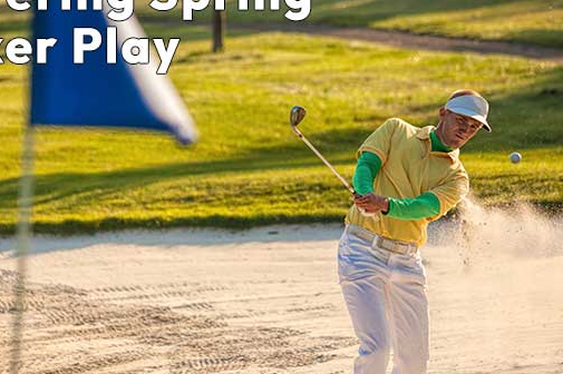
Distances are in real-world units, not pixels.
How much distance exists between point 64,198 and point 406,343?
34.0 feet

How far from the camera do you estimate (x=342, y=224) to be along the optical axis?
16429mm

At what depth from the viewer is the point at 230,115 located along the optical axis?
1013 inches

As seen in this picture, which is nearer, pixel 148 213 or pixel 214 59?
pixel 148 213

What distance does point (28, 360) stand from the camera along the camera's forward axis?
11.1 m

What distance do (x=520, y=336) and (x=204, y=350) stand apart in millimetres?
3060

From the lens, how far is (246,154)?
22886 mm

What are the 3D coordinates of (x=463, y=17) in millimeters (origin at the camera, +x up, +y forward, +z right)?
(6350, 45696, 6784)

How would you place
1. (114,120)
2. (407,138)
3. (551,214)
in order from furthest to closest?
(551,214), (407,138), (114,120)

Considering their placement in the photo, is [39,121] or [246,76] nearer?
[39,121]

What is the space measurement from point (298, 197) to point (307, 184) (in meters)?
0.57

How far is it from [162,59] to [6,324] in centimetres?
497

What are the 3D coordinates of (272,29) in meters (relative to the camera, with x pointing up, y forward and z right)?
(6.39, 49.33, -0.36)

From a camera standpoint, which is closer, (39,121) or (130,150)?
(39,121)

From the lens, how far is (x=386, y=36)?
43.4m

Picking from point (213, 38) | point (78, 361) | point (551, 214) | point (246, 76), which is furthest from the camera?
point (213, 38)

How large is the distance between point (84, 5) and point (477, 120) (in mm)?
3107

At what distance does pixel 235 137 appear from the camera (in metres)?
24.0

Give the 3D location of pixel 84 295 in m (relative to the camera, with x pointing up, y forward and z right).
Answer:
(-1.20, 13.35, -2.17)

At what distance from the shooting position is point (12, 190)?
1888cm

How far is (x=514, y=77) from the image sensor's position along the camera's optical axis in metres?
30.2

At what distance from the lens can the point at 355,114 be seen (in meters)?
25.9

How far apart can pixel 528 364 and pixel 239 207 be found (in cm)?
681
